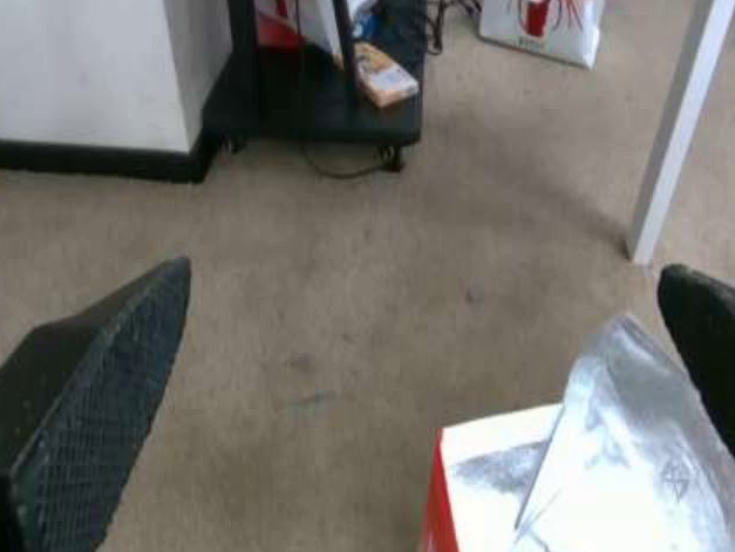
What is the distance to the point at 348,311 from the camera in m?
0.867

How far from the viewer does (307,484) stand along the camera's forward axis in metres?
0.688

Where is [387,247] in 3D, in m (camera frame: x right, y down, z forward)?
(0.034, -0.034, 0.960)

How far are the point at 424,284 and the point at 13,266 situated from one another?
0.663m

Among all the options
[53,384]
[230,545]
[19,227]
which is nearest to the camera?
[53,384]

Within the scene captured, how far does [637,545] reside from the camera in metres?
0.487

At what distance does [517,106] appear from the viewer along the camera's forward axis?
4.116 ft

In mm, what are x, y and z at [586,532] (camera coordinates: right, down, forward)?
(208, 183, 541)

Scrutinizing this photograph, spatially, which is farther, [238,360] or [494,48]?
[494,48]

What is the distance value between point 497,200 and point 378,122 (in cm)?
24.6

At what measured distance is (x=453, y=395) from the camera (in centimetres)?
77.2

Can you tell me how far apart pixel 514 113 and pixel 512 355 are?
21.93 inches

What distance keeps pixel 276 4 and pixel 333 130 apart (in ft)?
0.891

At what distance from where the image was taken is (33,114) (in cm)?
101.6

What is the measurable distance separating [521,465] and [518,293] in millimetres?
519

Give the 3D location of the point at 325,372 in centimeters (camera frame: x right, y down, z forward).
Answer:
(-5.8, 10.1, 79.7)

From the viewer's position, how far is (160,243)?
0.953m

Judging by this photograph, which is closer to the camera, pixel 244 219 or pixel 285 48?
pixel 244 219

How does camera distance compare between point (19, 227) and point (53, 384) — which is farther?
point (19, 227)

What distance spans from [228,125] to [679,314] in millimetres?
1025

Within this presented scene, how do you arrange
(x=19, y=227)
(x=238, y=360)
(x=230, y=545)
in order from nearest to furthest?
1. (x=230, y=545)
2. (x=238, y=360)
3. (x=19, y=227)

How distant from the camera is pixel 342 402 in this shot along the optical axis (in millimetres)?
766

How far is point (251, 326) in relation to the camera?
84.8 cm
